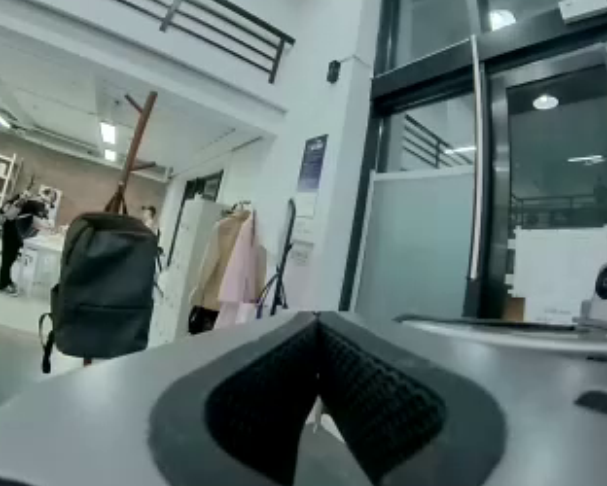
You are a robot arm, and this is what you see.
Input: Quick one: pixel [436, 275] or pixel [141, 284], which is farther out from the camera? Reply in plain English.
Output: Pixel [436, 275] is further.
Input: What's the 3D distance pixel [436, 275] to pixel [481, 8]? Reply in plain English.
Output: approx 191 cm
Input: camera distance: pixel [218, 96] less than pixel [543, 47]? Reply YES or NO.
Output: NO
